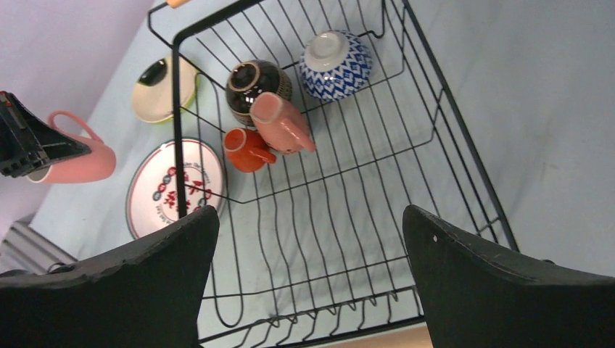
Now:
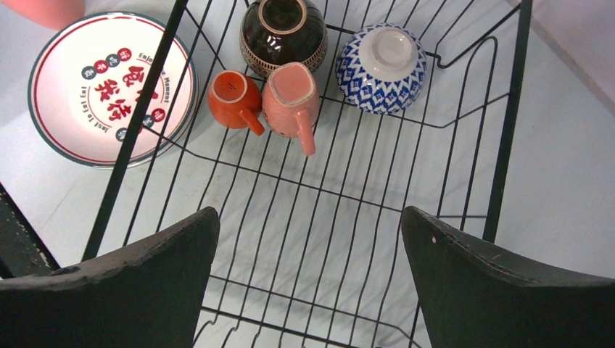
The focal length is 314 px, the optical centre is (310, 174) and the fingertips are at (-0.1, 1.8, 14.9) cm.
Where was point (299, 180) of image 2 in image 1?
[322, 176]
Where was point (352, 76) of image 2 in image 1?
[313, 81]
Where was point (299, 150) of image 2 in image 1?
[313, 158]
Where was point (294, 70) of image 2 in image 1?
[263, 98]
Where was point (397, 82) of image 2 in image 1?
[343, 62]
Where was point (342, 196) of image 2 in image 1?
[360, 166]
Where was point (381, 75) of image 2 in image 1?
[329, 66]
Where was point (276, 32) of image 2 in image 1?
[245, 89]
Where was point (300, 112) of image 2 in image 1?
[283, 122]
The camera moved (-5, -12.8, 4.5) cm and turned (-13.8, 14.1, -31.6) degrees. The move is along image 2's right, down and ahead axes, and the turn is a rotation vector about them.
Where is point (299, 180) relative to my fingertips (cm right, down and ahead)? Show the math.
Same point in image 1: (322, 176)
Lens distortion: small
With the camera's turn undone = (322, 176) rotated by (13.8, -14.1, 31.6) degrees = (265, 87)
Disparity in y = 87 - 180 = -93 px
Pixels from centre = 87 - 174 = -87 px
Depth = (focal length * move down - pixels from centre * move ahead) / disparity = (314 * (-12.8) - (-87) * 4.5) / (-93) = (-4019.2 - (-391.5)) / (-93) = -3627.7 / (-93) = 39.0 cm
Right of the camera = (x - centre x) * depth / focal length = (299 - 310) * 39.0 / 314 = -1.4 cm
Down from the camera = (y - centre y) * depth / focal length = (180 - 174) * 39.0 / 314 = 0.7 cm
Offset = (right, down, depth) - fingertips = (-1.4, 0.7, 39.0) - (-0.1, 1.8, 14.9) = (-1.3, -1.1, 24.1) cm
Between the fingers? no
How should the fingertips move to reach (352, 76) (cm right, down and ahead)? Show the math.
Same point in image 1: (313, 81)
Lens distortion: small
With the camera's turn undone = (313, 81) rotated by (13.8, -14.1, 31.6) degrees = (311, -11)
Disparity in y = -11 - 76 = -87 px
Pixels from centre = -11 - 174 = -185 px
Depth = (focal length * move down - pixels from centre * move ahead) / disparity = (314 * (-12.8) - (-185) * 4.5) / (-87) = (-4019.2 - (-832.5)) / (-87) = -3186.7 / (-87) = 36.6 cm
Right of the camera = (x - centre x) * depth / focal length = (352 - 310) * 36.6 / 314 = 4.9 cm
Down from the camera = (y - centre y) * depth / focal length = (76 - 174) * 36.6 / 314 = -11.4 cm
Offset = (right, down, depth) - fingertips = (4.9, -11.4, 36.6) - (-0.1, 1.8, 14.9) = (5.0, -13.2, 21.7) cm
Between the fingers? no
